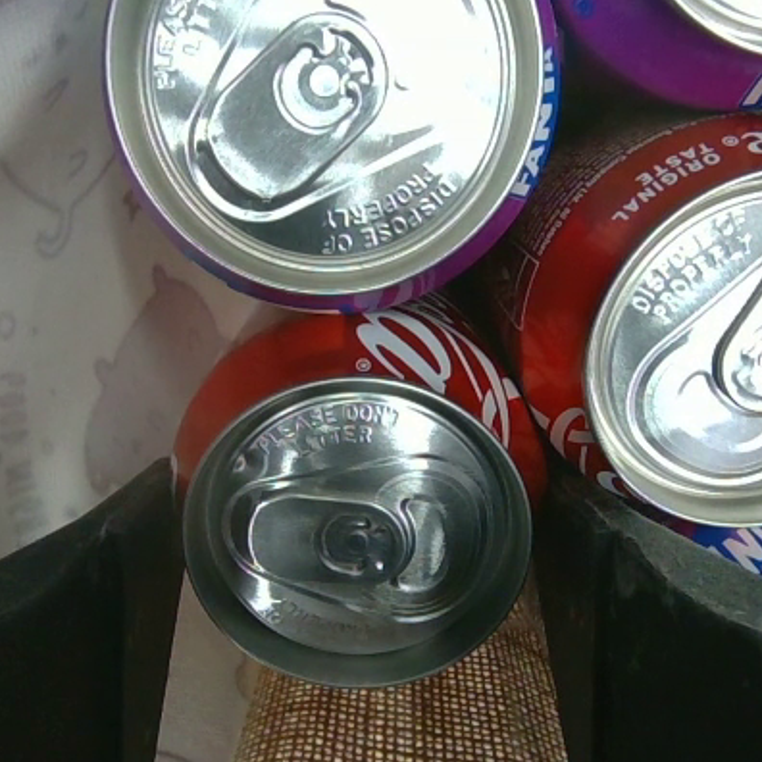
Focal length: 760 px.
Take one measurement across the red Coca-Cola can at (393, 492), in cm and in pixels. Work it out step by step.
Actual size ≈ 5.9 cm
Edge pixels: (183, 528), (546, 467)
Size in the image = √((546 - 183)² + (528 - 467)²) = 368 px
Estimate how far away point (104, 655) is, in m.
0.095
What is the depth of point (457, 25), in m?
0.093
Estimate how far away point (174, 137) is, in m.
0.096
